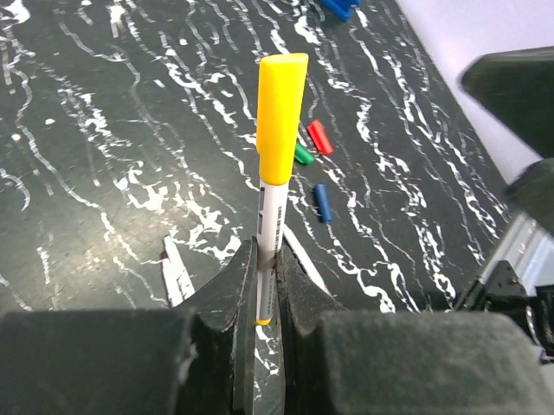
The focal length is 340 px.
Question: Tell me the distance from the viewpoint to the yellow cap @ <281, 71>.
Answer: 8.7 centimeters.

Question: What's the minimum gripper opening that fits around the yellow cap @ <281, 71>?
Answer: 1.2 centimeters.

